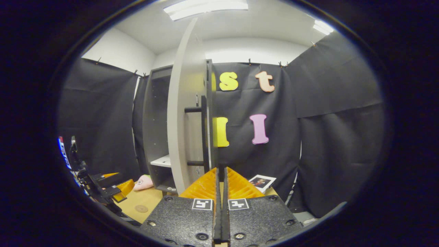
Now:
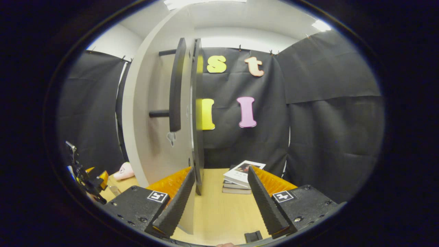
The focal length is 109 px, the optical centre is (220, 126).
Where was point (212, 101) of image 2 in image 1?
[226, 119]
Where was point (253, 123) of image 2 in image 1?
[266, 140]
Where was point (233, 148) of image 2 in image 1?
[246, 163]
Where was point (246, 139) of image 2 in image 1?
[259, 154]
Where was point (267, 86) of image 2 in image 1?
[278, 101]
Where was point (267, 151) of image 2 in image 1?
[279, 165]
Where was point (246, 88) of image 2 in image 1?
[258, 105]
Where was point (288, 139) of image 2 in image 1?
[299, 152]
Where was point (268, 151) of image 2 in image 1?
[280, 164]
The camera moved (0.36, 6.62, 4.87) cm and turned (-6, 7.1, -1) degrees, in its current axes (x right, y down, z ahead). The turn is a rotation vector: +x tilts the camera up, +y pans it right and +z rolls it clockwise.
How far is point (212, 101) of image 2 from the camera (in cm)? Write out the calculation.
In image 1: (226, 119)
Lens distortion: small
Corrected for the turn = (226, 119) rotated by (6, -7.1, 1) degrees = (213, 107)
Shift in y = 107 - 101 = 6 px, too small to triangulate
Depth ~ 87.4 cm
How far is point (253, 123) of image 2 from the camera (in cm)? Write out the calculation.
In image 1: (266, 140)
Lens distortion: small
Corrected for the turn = (266, 140) rotated by (6, -7.1, 1) degrees = (250, 129)
Shift in y = 129 - 123 = 6 px, too small to triangulate
Depth ~ 88.1 cm
